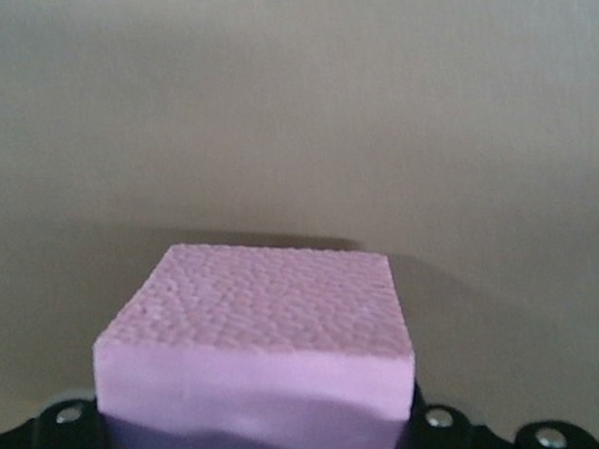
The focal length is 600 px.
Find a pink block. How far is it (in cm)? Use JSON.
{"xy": [267, 357], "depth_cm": 10.9}
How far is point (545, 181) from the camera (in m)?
0.17
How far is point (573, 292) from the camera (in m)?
0.18
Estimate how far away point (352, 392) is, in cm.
11.0
